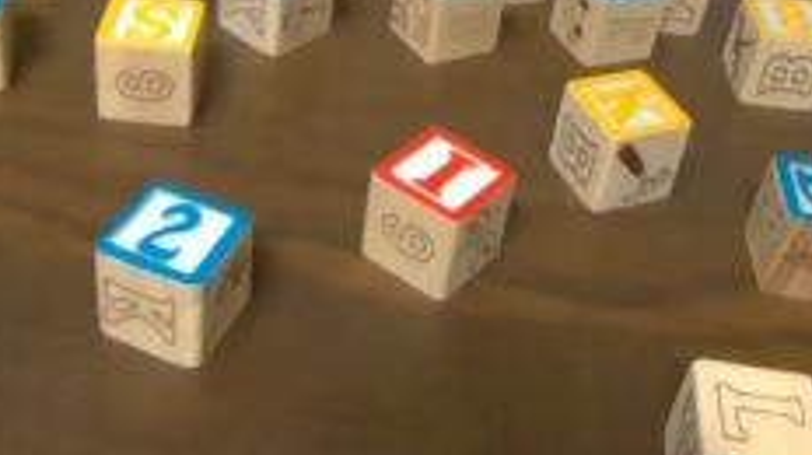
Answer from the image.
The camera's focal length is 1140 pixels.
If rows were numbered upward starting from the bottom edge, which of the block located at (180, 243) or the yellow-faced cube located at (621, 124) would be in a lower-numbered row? the block
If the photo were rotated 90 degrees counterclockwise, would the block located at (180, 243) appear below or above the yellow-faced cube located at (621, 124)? below
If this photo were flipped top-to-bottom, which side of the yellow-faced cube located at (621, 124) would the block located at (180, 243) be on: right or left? left
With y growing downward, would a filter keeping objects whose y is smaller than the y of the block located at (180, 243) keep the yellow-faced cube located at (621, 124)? yes
